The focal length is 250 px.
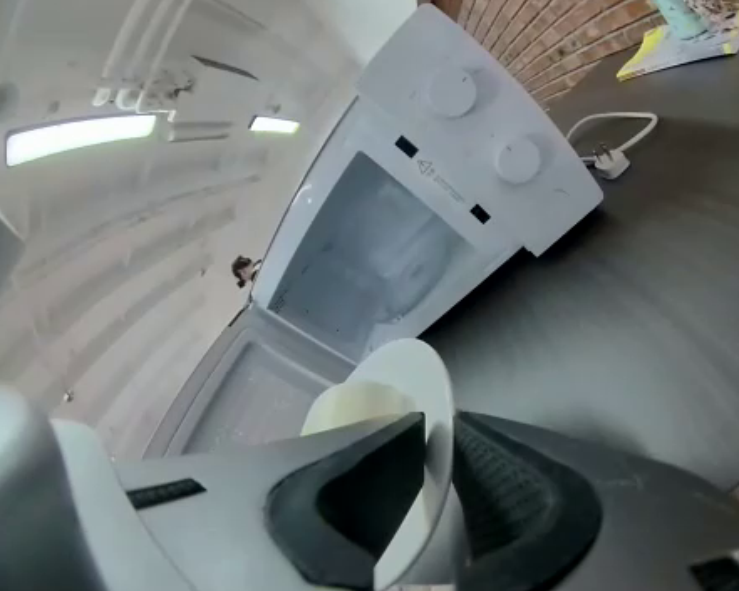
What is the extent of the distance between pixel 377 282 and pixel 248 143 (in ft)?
15.625

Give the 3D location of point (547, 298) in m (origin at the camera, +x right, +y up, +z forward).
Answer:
(0.165, -0.004, 0.198)

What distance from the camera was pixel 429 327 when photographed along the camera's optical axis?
0.376 meters

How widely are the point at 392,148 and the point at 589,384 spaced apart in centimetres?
26.8

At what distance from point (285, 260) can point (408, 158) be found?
8.06 inches

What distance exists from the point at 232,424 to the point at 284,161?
213.52 inches

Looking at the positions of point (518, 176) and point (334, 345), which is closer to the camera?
point (518, 176)

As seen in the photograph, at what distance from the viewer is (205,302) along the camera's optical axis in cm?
521.4

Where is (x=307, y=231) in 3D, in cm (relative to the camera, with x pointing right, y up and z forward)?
(-7.8, 7.7, 31.3)

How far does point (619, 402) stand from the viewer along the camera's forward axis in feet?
0.319

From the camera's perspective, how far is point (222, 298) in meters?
5.325

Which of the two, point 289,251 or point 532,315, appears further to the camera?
point 289,251

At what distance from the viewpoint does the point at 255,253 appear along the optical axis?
5500 mm

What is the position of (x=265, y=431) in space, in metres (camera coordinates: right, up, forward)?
(-0.148, -0.181, 0.327)

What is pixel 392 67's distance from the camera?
0.537ft

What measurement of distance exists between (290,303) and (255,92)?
3163mm

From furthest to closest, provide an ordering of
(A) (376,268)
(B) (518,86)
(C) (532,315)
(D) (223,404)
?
(A) (376,268) → (D) (223,404) → (C) (532,315) → (B) (518,86)

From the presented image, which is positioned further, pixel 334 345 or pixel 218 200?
pixel 218 200

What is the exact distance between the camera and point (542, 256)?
0.765 feet

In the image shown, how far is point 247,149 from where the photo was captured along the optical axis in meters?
4.101

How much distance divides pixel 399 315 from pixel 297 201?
227mm

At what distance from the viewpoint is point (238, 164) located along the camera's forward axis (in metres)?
4.222

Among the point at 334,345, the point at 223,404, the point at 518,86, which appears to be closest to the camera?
the point at 518,86
